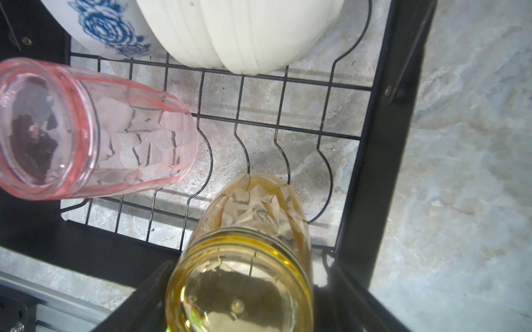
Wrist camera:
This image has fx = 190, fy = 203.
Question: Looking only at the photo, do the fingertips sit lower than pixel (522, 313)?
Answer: no

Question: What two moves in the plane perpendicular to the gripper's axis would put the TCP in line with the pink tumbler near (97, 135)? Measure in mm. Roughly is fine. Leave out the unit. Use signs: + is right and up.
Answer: (-71, 60)

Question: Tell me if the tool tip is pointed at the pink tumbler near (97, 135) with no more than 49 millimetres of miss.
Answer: no

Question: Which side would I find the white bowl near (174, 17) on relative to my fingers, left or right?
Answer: left

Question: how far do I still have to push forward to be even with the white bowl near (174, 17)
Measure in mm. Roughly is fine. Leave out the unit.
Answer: 51

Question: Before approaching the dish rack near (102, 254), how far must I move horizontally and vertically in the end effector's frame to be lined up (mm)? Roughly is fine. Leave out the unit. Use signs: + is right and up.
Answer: (-127, -49)

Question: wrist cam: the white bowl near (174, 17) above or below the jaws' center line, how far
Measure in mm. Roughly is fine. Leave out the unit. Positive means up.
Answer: 108

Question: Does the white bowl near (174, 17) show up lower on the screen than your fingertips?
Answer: no

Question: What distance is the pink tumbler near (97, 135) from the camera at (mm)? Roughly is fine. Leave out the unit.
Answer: 88

